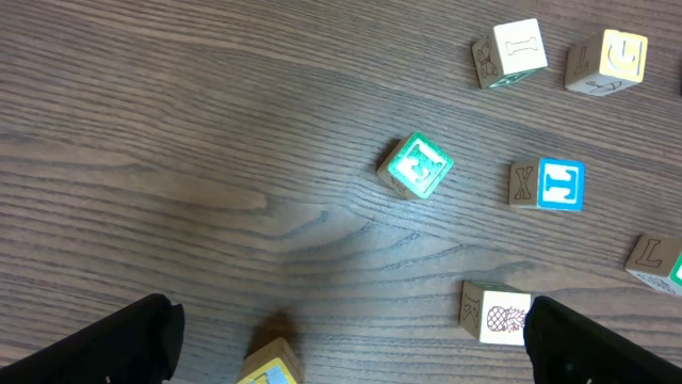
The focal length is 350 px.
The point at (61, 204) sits 0.209 m from the camera.
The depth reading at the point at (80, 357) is 0.062 m.
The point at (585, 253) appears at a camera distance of 0.243 m.
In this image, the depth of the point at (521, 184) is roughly 0.225 m.
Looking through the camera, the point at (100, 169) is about 0.212 m away.
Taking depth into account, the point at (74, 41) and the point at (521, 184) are 0.299 m apart.
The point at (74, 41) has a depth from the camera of 0.214 m.
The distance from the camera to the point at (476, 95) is 0.240 m.
